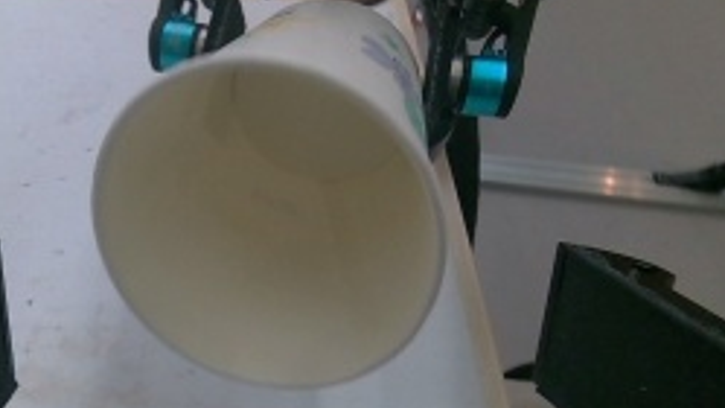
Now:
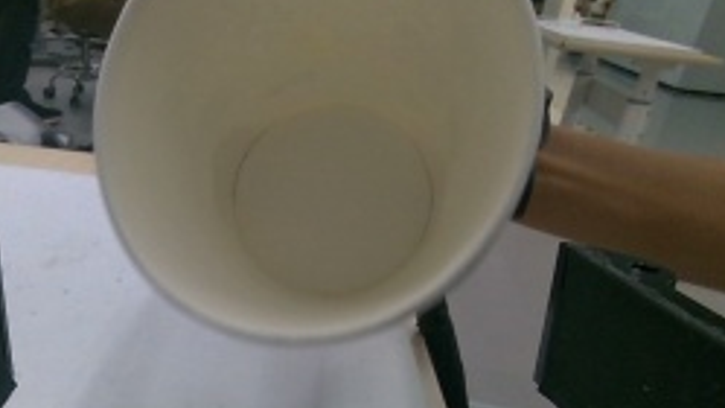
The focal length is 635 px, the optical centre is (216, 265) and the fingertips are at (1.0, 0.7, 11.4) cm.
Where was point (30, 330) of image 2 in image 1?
[61, 196]
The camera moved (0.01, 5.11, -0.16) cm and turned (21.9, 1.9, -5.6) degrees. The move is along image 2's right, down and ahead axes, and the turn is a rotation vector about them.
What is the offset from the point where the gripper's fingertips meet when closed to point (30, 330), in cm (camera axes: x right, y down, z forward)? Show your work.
Match in image 1: (61, 196)
Lens distortion: small
Without the rotation = (61, 196) rotated by (-21.9, -1.9, 5.6) degrees = (29, 427)
Disparity in y = 427 - 330 = 97 px
Pixels from centre = 427 - 265 = 162 px
Depth = (focal length × move down - pixels from centre × move ahead) / disparity = (635 × 5.11 - 162 × (-0.16)) / 97 = (3244.85 - (-25.92)) / 97 = 3270.77 / 97 = 33.7 cm
Right of the camera = (x - centre x) × depth / focal length = (30 - 216) × 33.7 / 635 = -9.9 cm
Down from the camera = (y - centre y) × depth / focal length = (330 - 265) × 33.7 / 635 = 3.4 cm
From the fingertips = (right, down, depth) - fingertips = (-9.9, 3.4, 33.7) - (1.0, 0.7, 11.4) = (-10.9, 2.7, 22.3) cm
Would closing now pinch that exact spot? no
